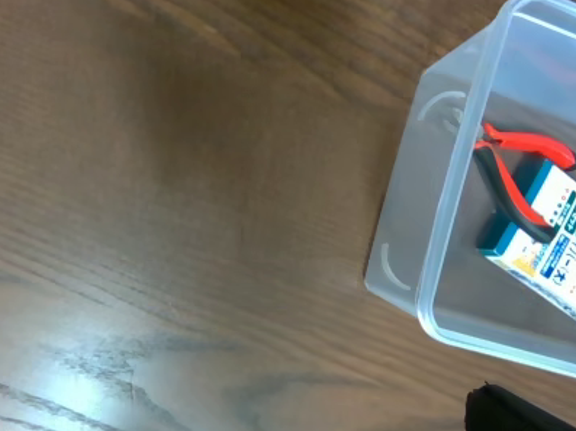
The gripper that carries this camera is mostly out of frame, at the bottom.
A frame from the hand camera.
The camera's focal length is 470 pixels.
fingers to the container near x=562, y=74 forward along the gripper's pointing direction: 245 mm
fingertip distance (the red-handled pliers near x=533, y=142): 336 mm
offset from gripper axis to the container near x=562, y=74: right by 203 mm, up by 38 mm
